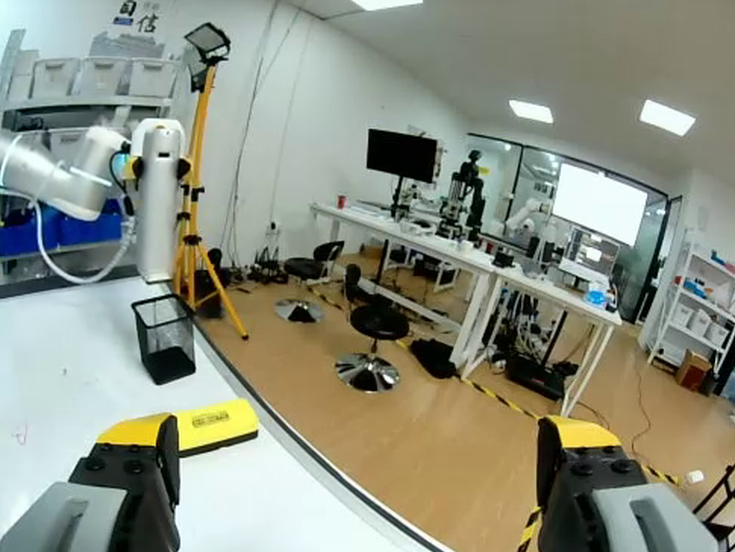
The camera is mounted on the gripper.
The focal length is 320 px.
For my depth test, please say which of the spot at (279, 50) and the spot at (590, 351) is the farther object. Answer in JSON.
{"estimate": "spot at (279, 50)"}
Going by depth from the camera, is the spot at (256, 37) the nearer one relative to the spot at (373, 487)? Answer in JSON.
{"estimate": false}
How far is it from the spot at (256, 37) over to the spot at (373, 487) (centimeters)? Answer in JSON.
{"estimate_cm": 322}
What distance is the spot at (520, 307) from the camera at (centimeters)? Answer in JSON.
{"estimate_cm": 261}
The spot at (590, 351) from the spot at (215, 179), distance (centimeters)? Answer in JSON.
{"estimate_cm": 306}
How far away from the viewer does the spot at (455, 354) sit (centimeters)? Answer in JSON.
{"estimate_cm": 195}
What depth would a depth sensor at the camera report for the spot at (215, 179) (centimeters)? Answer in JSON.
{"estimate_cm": 233}
